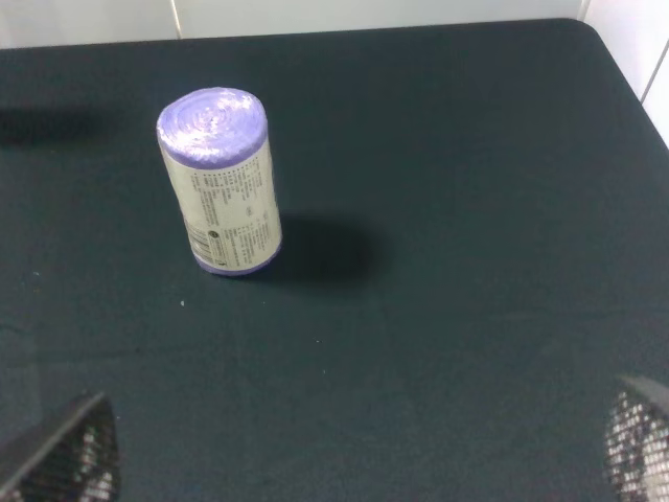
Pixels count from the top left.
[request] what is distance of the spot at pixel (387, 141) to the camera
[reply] about 0.540 m
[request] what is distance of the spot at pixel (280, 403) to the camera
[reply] about 0.395 m
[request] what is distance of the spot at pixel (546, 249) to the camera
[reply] about 0.472 m
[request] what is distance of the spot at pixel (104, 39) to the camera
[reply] about 0.609 m
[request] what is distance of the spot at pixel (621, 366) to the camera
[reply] about 0.415 m
